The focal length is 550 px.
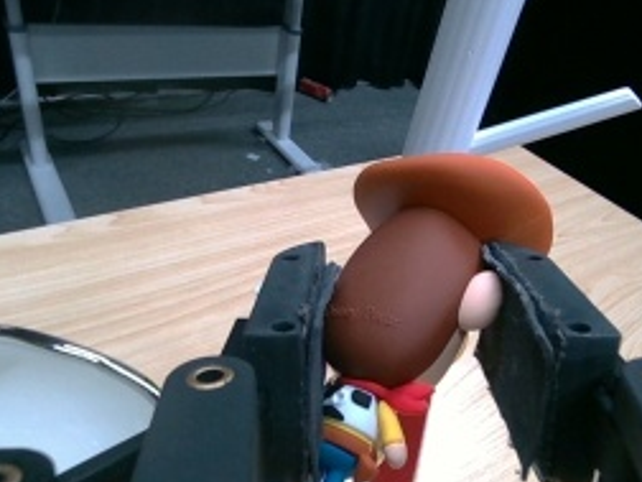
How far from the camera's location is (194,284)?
38.2cm

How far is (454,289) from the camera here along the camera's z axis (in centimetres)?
9.4

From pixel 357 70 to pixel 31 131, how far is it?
1.488 meters

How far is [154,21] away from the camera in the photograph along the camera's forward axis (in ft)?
6.747

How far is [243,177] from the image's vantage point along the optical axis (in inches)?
72.82

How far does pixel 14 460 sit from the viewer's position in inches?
2.30

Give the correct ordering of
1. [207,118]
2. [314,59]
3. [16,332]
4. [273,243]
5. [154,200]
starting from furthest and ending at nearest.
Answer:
[314,59]
[207,118]
[154,200]
[273,243]
[16,332]

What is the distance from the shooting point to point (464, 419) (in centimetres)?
32.1

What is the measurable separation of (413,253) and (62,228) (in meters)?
0.373

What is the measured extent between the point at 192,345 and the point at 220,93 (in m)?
2.159

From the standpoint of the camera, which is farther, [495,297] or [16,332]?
[16,332]

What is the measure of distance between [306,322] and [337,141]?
2138 mm

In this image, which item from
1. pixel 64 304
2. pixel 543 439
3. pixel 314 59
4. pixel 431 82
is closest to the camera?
pixel 543 439

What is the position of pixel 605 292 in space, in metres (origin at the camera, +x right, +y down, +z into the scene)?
(0.235, 0.042, 0.443)

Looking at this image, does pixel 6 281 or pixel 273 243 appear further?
pixel 273 243

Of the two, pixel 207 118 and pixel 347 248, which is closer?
pixel 347 248

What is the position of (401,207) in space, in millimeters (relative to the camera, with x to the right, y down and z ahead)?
(17, -7, 116)

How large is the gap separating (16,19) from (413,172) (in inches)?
64.07

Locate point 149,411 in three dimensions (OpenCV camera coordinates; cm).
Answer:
(-6.4, 6.4, 20.8)

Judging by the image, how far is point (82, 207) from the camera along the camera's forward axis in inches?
62.96

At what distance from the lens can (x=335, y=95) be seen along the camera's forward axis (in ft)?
8.313

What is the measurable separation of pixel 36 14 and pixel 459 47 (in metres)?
2.085

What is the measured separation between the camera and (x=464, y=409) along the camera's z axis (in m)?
0.328
